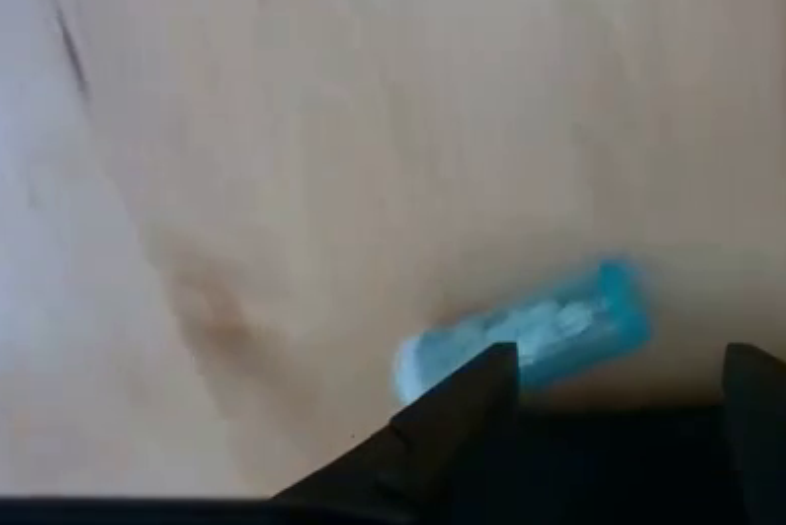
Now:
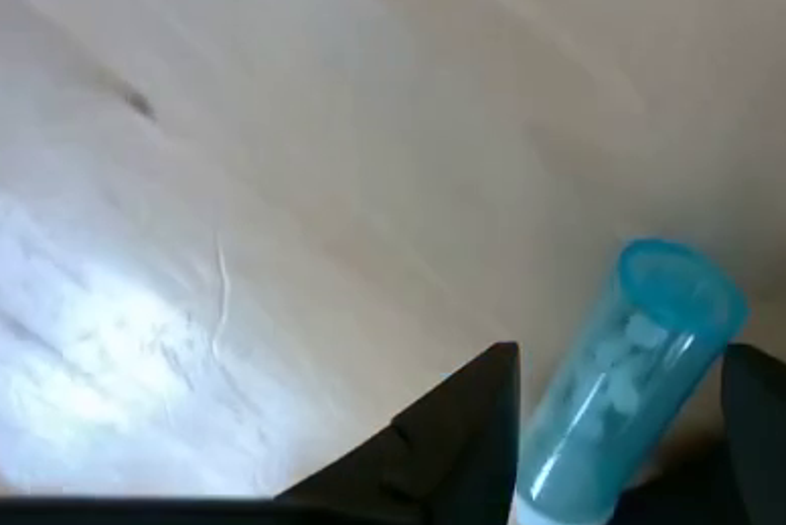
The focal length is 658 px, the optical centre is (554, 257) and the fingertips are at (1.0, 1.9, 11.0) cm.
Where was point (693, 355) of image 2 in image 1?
[611, 337]
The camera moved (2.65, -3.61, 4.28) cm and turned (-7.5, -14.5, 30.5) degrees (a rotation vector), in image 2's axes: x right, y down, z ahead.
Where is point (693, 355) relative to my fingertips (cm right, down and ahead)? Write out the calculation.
Same point in image 1: (611, 337)
Lens distortion: small
Corrected for the turn = (611, 337) rotated by (7.5, 14.5, -30.5) degrees = (790, 169)
Disparity in y = 169 − 355 = -186 px
Pixels from centre = 169 − 257 = -88 px
Depth = (focal length × move down − pixels from centre × move ahead) / disparity = (658 × (-3.61) − (-88) × 4.28) / (-186) = (-2375.38 − (-376.64)) / (-186) = -1998.74 / (-186) = 10.7 cm
Right of the camera = (x − centre x) × depth / focal length = (693 − 554) × 10.7 / 658 = 2.3 cm
Down from the camera = (y − centre y) × depth / focal length = (355 − 257) × 10.7 / 658 = 1.6 cm
Offset = (right, down, depth) − fingertips = (2.3, 1.6, 10.7) − (1.0, 1.9, 11.0) = (1.3, -0.3, -0.3) cm
Between the fingers? yes
